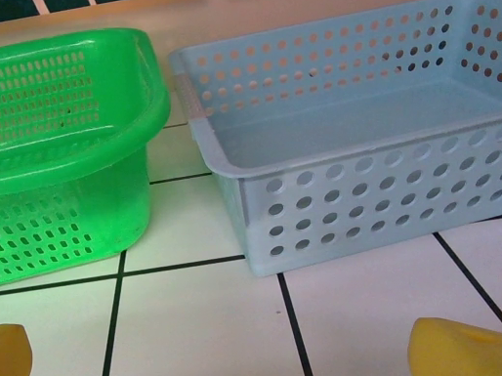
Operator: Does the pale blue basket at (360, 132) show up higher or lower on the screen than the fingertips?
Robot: The pale blue basket at (360, 132) is higher in the picture.
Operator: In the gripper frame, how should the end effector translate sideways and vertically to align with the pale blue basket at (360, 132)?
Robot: In the end effector's frame, pointing the fingers straight at the pale blue basket at (360, 132) calls for a shift of 12.8 cm to the right and 2.2 cm down.
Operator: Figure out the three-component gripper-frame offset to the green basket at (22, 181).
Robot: Looks like 8.6 cm to the left, 0.3 cm up and 9.1 cm forward.
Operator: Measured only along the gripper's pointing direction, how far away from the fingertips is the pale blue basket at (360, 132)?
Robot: 25.4 cm more.
